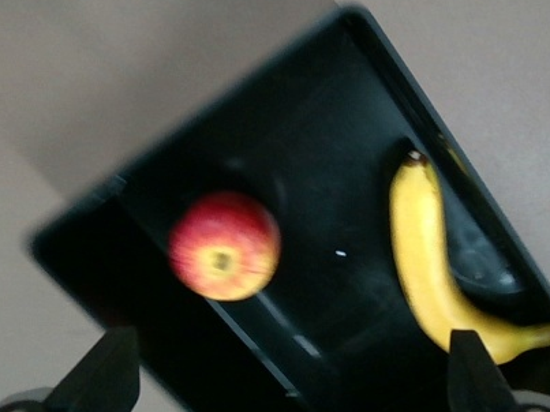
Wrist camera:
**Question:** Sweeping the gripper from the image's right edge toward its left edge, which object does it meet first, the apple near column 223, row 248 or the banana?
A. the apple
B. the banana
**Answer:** B. the banana

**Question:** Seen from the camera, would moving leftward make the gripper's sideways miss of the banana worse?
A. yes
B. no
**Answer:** A. yes

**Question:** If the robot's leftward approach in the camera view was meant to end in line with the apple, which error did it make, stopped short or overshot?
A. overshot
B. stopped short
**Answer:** B. stopped short

